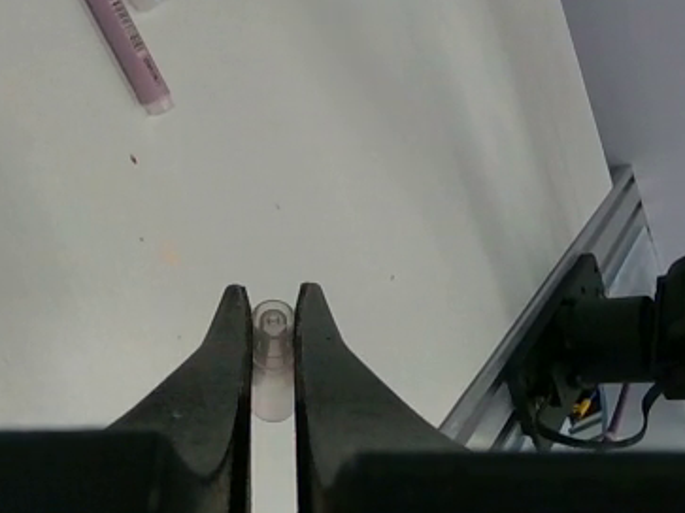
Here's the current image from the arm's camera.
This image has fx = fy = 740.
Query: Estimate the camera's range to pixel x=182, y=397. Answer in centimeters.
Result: That's 9.0 centimeters.
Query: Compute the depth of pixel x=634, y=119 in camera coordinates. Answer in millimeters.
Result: Looks like 783 millimeters.
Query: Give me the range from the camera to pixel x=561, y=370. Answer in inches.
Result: Estimated at 21.6 inches.
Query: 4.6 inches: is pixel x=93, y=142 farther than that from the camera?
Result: yes
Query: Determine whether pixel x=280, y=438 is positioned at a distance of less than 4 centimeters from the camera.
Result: no
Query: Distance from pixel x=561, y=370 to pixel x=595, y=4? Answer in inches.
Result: Around 16.0 inches, point to point.
